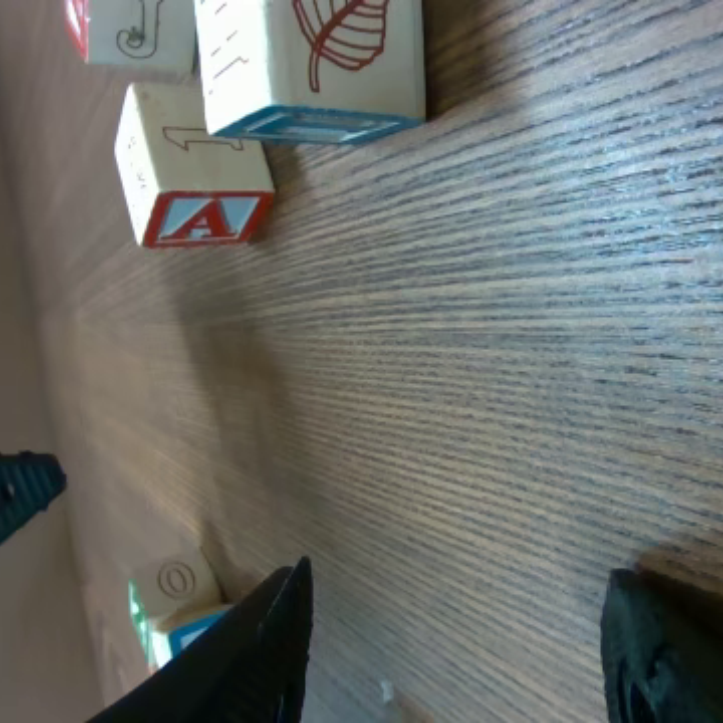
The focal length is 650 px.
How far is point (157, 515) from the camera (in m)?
0.343
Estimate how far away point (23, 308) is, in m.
0.672
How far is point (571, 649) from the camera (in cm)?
10.6
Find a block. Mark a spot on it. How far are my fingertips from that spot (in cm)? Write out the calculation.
Where the fingertips would meet: at (458, 599), depth: about 9.5 cm
Block: at (195, 173), depth: about 15.6 cm
Ahead = object depth - fingertip depth = 15.6 - 9.5 = 6.1 cm
Right of the fingertips: about -6.3 cm
Down from the fingertips: about -8.0 cm
Distance = sqrt(ahead^2 + right^2 + down^2) = sqrt(6.1^2 + (-6.3)^2 + (-8.0)^2) = 11.9 cm
